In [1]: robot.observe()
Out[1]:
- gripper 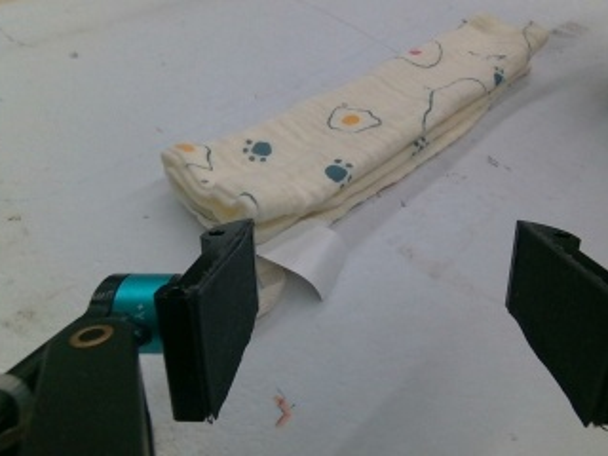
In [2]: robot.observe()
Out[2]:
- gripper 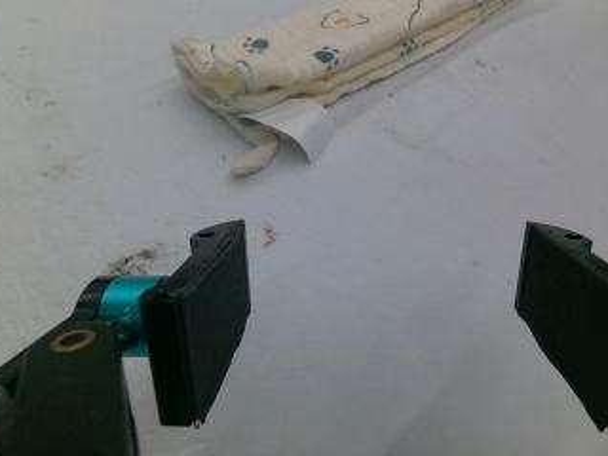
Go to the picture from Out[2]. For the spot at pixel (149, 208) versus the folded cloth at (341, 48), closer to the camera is the spot at pixel (149, 208).
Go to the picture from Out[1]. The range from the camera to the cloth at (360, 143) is 21 centimeters.
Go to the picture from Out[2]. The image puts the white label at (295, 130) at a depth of 20 centimeters.
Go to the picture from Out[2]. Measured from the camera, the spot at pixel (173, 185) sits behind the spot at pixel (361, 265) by 3 centimeters.
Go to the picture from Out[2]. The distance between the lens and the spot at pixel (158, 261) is 17 centimeters.
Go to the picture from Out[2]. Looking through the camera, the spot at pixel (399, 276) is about 16 centimeters away.
